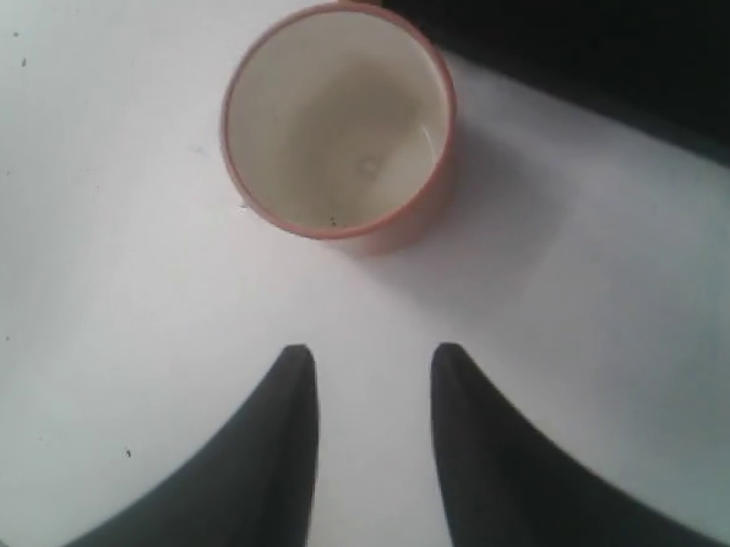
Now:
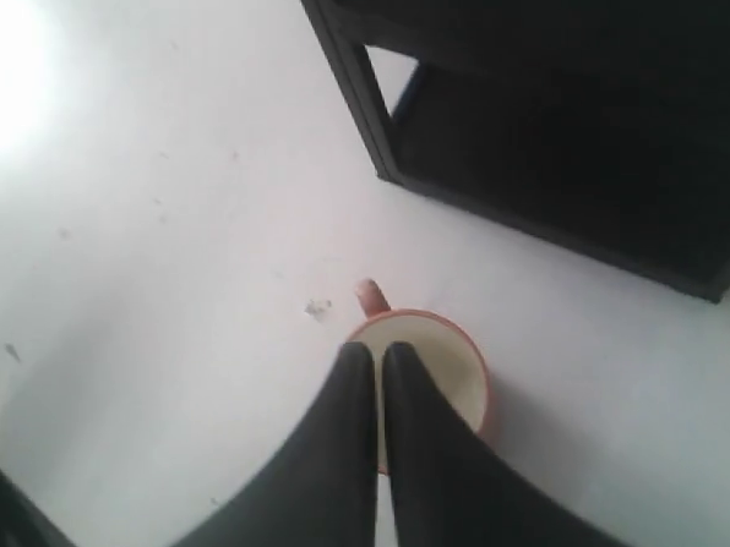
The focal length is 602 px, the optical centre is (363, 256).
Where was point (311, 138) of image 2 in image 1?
out of view
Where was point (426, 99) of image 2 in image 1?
out of view
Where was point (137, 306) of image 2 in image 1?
[18, 180]
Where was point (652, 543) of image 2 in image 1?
[719, 486]
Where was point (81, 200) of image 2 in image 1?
out of view
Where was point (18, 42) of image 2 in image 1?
out of view
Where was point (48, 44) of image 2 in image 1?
out of view
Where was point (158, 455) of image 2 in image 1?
[76, 384]
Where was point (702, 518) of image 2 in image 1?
out of view
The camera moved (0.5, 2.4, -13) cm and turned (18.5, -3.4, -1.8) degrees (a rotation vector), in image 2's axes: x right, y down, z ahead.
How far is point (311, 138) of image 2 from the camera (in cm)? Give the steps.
In image 1: out of view, so can't triangulate
Depth: about 51.2 cm
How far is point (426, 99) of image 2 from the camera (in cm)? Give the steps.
In image 1: out of view, so can't triangulate
Depth: about 49.3 cm
